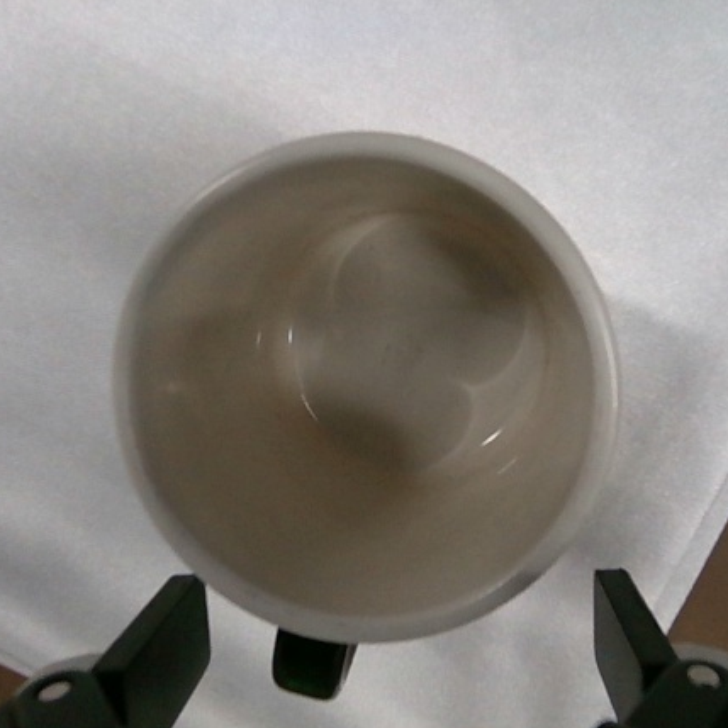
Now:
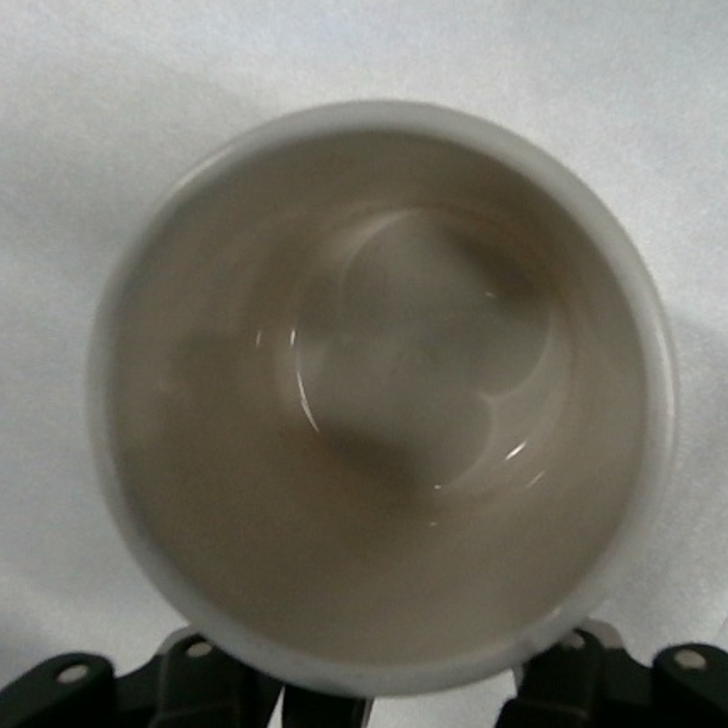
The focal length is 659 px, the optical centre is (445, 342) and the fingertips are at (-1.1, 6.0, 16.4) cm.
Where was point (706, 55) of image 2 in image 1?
[674, 18]
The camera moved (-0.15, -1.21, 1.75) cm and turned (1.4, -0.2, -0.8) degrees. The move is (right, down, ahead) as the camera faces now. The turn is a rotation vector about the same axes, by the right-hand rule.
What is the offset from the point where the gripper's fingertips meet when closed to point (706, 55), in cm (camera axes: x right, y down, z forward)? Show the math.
Same point in image 1: (674, 18)
Lens distortion: small
Corrected for the turn = (674, 18) rotated by (-1.4, 0.2, 0.8) degrees = (678, 41)
Disparity in x = 678 − 706 = -28 px
Pixels from centre = 678 − 445 = 233 px
Depth = (focal length × move right − pixels from centre × move ahead) / disparity = (659 × (-0.15) − 233 × 1.75) / (-28) = (-98.85 − 407.75) / (-28) = -506.6 / (-28) = 18.1 cm
Right of the camera ≈ 7.3 cm
Down from the camera ≈ -8.0 cm
From the fingertips = (right, down, depth) − fingertips = (7.3, -8.0, 18.1) − (-1.1, 6.0, 16.4) = (8.4, -14.0, 1.7) cm
Between the fingers? no
